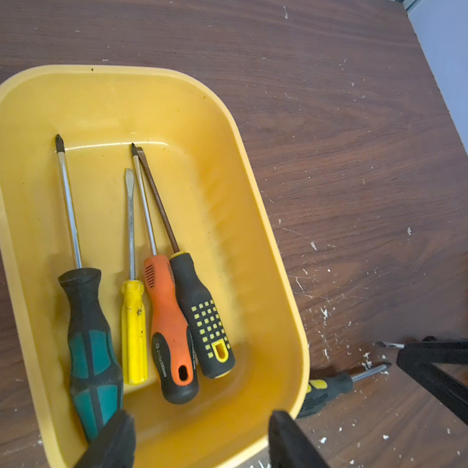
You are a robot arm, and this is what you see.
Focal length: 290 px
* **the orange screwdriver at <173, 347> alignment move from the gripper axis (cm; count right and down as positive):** (-1.7, 5.7)
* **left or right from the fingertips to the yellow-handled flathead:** left
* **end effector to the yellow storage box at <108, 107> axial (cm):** 18.4
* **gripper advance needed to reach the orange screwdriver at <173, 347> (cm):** 8.6
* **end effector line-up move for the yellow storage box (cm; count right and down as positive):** (-6.9, -8.1)
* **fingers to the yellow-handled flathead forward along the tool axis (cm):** 10.4
